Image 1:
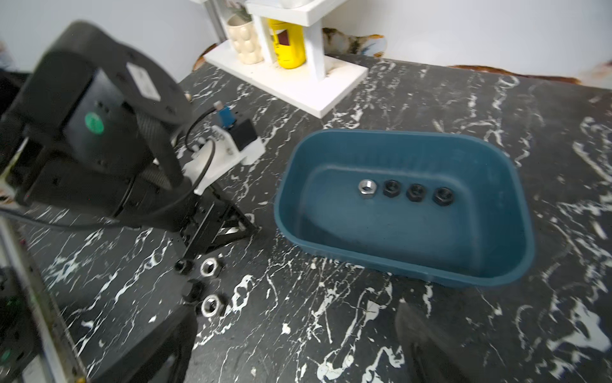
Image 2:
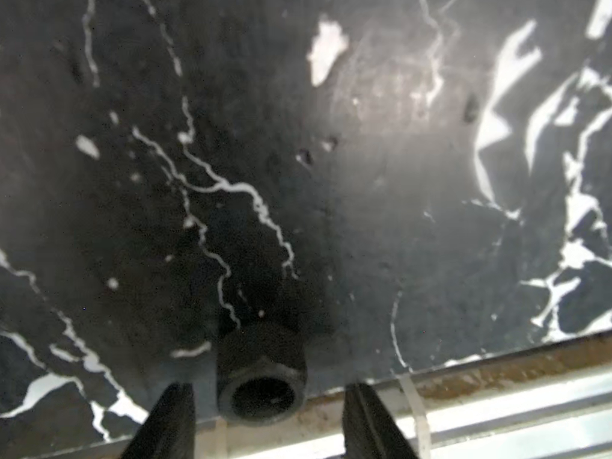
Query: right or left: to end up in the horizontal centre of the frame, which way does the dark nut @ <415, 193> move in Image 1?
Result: left
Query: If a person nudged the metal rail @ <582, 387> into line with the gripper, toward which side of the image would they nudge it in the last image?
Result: left
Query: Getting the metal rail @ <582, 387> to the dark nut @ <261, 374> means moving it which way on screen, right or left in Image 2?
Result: left
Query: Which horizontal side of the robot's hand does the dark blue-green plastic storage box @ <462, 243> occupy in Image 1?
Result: right
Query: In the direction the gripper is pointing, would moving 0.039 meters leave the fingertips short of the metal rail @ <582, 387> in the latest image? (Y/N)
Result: N
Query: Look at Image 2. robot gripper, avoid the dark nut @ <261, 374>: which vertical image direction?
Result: down
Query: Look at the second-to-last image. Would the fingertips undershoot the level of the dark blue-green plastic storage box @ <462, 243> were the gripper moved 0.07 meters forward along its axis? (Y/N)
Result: Y
